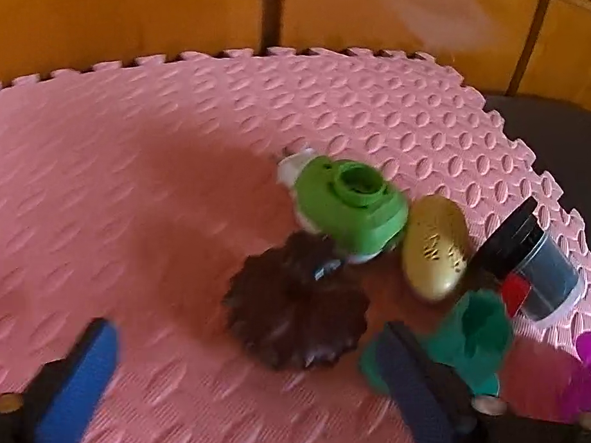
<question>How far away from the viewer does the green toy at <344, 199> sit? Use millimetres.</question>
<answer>approximately 200 millimetres</answer>
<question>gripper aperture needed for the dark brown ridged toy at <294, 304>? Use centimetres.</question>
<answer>approximately 5.7 centimetres</answer>
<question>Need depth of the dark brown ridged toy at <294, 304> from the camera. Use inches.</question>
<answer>approximately 6.3 inches</answer>
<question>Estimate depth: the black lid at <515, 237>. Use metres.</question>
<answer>approximately 0.176 metres</answer>
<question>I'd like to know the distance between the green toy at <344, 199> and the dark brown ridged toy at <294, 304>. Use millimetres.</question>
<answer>approximately 67 millimetres</answer>
